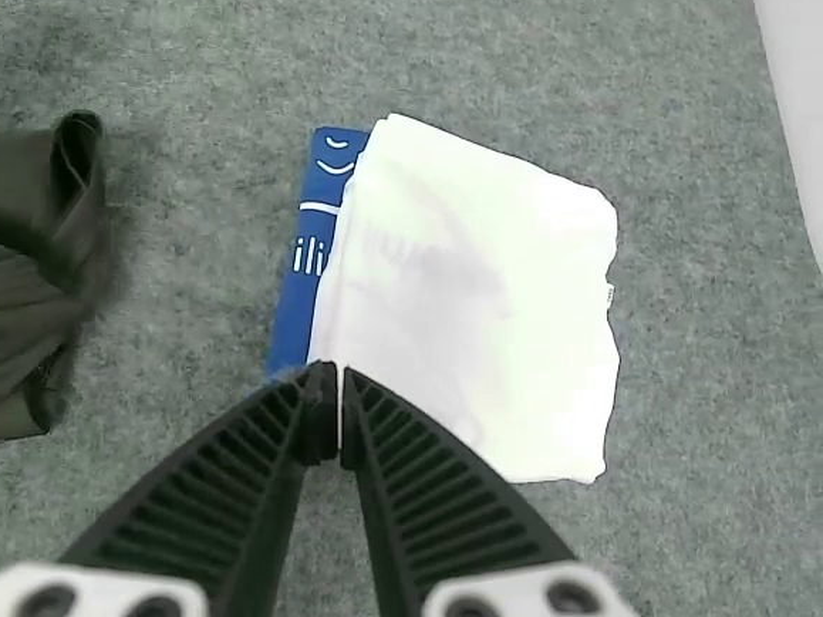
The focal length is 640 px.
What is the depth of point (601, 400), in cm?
29.5
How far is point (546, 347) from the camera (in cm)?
30.3
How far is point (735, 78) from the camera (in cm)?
49.9
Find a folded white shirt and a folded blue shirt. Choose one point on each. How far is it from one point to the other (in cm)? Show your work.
Folded white shirt: at (482, 303), depth ≈ 30.7 cm
Folded blue shirt: at (312, 233), depth ≈ 32.8 cm
Difference across the image ≈ 9.1 cm
Depth difference = 32.8 - 30.7 = 2.1 cm
Total distance = √(difference across the image² + depth difference²) = √(9.1² + 2.1²) = 9.3 cm
